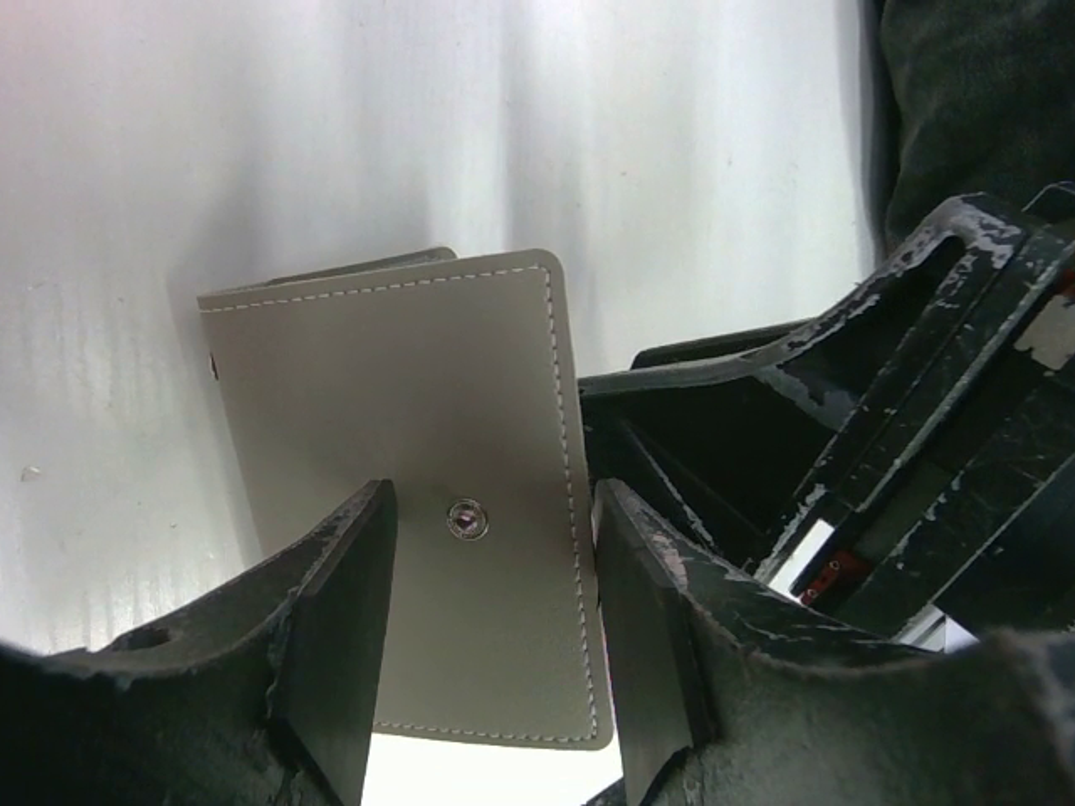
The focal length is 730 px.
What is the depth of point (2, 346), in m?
0.138
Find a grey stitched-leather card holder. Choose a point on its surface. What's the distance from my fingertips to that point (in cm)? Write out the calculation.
Where the fingertips would meet: pixel (494, 496), depth ≈ 14.9 cm
Grey stitched-leather card holder: pixel (395, 370), depth ≈ 14.5 cm
Forward = object depth − fingertip depth = 14.5 − 14.9 = -0.4 cm
Right of the fingertips ≈ -2.0 cm
Down from the fingertips ≈ -2.6 cm
Total distance = √(forward² + right² + down²) = √((-0.4)² + (-2.0)² + (-2.6)²) = 3.3 cm
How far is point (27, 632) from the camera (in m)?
0.144
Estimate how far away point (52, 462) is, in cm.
14.5
